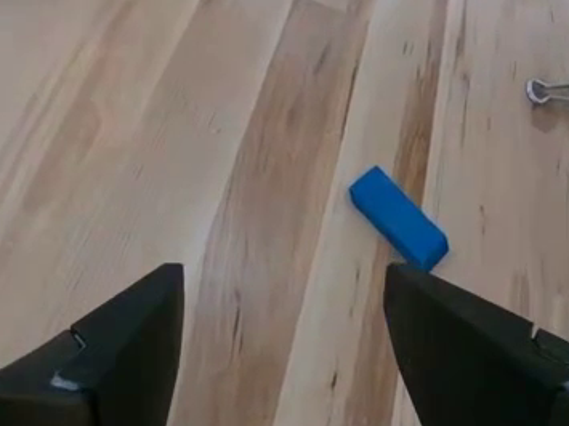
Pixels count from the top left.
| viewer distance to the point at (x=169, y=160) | 22.4 centimetres |
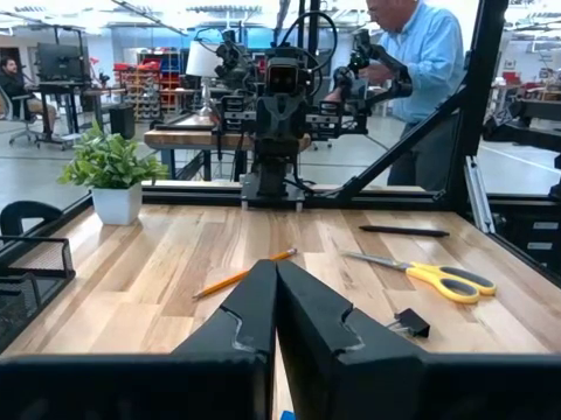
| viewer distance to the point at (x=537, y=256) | 81.4 centimetres |
